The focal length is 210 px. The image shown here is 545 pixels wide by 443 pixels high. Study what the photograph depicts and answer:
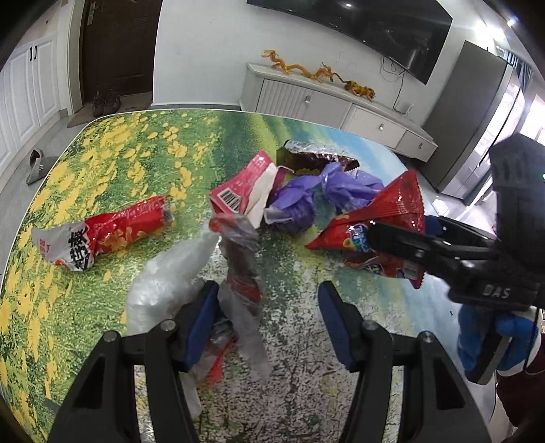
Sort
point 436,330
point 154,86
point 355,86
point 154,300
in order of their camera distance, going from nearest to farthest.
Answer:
point 154,300
point 436,330
point 154,86
point 355,86

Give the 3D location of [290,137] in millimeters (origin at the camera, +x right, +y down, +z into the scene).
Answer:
(29, -130, 276)

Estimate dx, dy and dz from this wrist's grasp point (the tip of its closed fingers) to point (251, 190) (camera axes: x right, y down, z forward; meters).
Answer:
(-0.013, -0.064, 0.021)

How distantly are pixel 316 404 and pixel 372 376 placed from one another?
7.8cm

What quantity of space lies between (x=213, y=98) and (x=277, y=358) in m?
1.468

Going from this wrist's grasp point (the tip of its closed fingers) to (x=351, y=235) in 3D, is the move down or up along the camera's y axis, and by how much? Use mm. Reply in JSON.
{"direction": "up", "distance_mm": 31}

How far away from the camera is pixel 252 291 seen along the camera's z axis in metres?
0.108

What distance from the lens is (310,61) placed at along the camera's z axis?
3.376 ft

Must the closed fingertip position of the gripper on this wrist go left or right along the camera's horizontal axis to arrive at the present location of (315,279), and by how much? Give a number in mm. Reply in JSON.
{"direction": "right", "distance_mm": 34}

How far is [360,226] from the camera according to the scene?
0.457ft

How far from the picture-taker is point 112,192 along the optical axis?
0.498 feet

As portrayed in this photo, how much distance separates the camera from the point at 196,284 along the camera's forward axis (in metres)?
0.104

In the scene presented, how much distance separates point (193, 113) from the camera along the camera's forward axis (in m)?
0.268

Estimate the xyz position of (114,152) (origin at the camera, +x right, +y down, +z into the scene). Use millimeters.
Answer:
(-181, -90, 182)

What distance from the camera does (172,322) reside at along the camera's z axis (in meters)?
0.073

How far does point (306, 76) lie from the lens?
103.2cm

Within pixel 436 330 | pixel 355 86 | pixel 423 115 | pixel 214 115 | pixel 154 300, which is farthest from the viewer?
pixel 423 115

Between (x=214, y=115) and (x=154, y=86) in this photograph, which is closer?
(x=214, y=115)

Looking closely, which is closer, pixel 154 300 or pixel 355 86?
pixel 154 300

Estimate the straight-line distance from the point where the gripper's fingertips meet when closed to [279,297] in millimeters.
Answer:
14

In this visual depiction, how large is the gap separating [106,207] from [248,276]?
0.143 m

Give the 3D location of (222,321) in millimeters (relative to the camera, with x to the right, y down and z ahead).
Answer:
(-27, 52, 108)

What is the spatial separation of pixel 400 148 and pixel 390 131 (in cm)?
25.7

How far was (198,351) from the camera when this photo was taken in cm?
7.3

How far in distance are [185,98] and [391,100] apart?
1655mm

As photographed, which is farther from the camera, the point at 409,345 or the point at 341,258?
the point at 341,258

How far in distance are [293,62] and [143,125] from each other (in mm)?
1279
